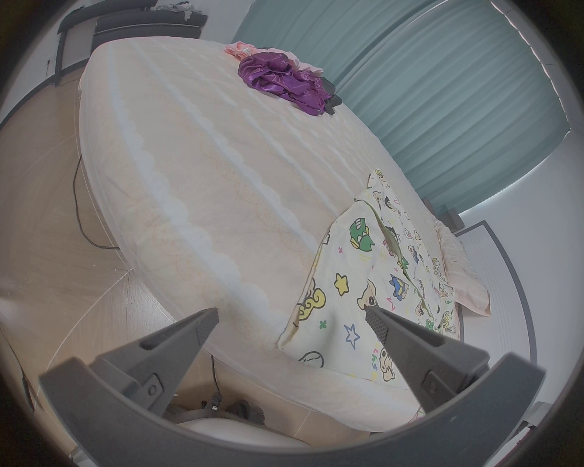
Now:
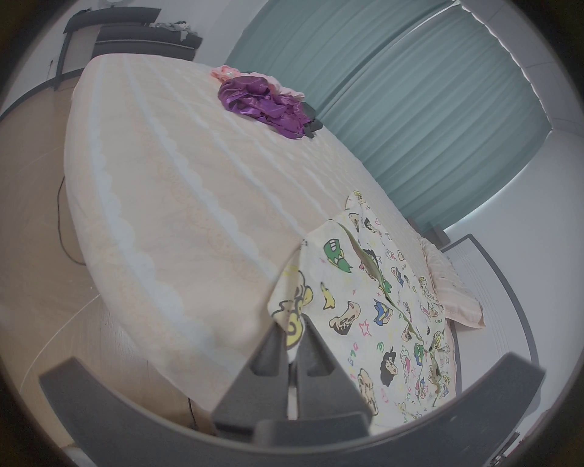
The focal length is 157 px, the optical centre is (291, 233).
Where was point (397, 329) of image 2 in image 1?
[412, 304]
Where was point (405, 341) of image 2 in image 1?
[418, 315]
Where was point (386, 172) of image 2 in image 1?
[402, 152]
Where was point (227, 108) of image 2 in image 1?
[250, 85]
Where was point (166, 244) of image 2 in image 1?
[221, 218]
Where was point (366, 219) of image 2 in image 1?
[386, 197]
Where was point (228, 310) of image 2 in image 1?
[281, 276]
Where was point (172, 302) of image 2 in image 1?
[232, 271]
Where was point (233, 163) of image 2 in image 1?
[266, 141]
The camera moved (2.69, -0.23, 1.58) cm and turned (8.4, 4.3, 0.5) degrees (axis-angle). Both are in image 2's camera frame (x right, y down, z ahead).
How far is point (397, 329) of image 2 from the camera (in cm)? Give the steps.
Same point in image 1: (412, 304)
Lens distortion: too large to triangulate
Estimated depth ≈ 19.0 cm
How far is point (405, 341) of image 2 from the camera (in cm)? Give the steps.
Same point in image 1: (418, 315)
Lens distortion: too large to triangulate
Estimated depth ≈ 18.7 cm
